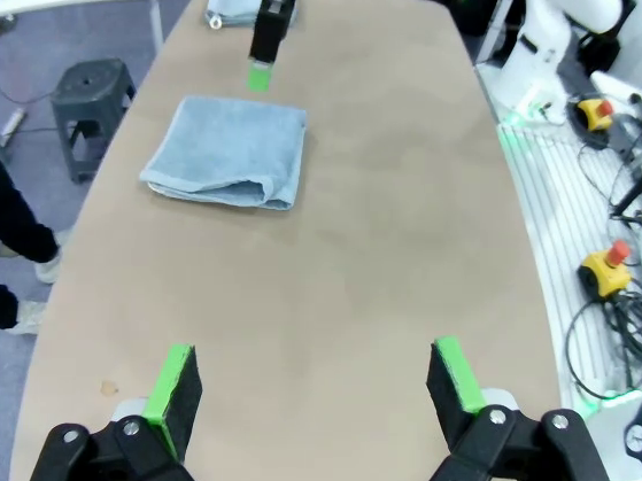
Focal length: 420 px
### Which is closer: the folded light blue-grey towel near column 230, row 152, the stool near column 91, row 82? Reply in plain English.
In the comparison between the folded light blue-grey towel near column 230, row 152 and the stool near column 91, row 82, the closer to the camera is the folded light blue-grey towel.

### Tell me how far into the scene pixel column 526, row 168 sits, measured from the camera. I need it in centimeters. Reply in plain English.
Relative to the camera, pixel column 526, row 168 sits at a depth of 81.5 cm.

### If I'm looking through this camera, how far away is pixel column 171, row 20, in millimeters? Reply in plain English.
In camera coordinates, pixel column 171, row 20 has a depth of 2310 mm.

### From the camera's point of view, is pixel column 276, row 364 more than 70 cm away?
no

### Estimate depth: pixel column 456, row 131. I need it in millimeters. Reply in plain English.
In camera coordinates, pixel column 456, row 131 has a depth of 627 mm.

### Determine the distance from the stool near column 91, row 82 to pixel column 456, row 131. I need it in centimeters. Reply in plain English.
Between the stool near column 91, row 82 and pixel column 456, row 131, the distance is 134.0 cm.

